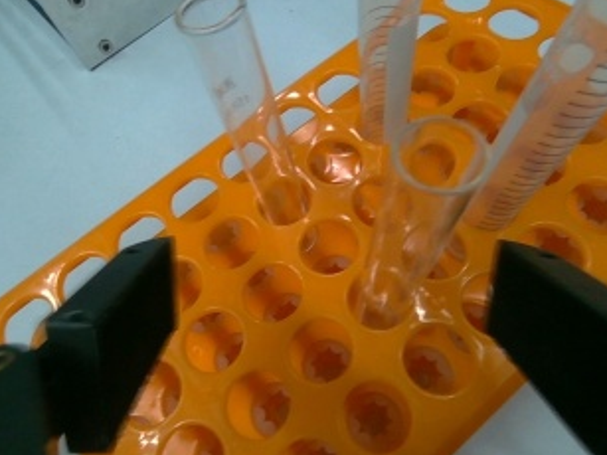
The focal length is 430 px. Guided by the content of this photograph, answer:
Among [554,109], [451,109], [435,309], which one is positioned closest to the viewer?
[554,109]

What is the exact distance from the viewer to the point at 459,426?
0.353 feet

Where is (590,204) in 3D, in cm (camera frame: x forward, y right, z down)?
(13.5, 8.9, -0.7)

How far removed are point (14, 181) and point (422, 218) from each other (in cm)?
23.4

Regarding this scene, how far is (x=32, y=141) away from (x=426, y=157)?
0.24 meters

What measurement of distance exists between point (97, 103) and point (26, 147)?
1.81 inches

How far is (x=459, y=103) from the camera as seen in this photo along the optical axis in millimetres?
150

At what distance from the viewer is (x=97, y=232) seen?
146mm

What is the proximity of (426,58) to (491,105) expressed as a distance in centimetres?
3.1

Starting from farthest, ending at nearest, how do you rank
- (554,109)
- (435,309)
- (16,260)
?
(16,260) → (435,309) → (554,109)

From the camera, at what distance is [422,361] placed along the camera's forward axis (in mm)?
120

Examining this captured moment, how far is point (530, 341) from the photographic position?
0.08 m

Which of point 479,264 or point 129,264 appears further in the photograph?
point 479,264

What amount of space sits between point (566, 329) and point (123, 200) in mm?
195

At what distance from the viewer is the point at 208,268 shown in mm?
135

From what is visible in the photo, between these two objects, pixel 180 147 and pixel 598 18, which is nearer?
pixel 598 18

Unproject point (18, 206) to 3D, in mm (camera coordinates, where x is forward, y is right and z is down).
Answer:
(218, -148, -11)

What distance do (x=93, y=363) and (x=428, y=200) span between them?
0.06m

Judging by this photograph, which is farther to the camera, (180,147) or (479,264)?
(180,147)

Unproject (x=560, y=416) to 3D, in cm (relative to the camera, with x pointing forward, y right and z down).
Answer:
(7.1, 4.2, 3.1)

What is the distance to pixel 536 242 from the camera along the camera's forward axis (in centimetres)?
13.3

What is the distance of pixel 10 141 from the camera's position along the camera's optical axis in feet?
0.78

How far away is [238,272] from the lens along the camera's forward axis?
0.437 ft
